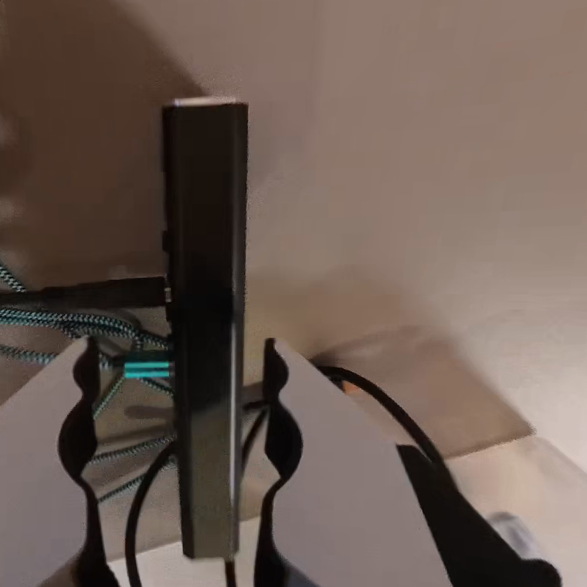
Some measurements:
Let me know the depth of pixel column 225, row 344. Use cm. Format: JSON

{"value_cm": 16.0}

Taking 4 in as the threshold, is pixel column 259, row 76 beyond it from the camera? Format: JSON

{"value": true}

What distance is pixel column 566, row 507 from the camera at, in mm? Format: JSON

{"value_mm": 217}

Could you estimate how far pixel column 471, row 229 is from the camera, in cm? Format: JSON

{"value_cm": 22.3}

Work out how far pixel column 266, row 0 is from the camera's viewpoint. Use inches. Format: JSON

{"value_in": 7.1}

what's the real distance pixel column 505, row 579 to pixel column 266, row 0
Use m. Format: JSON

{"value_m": 0.177}

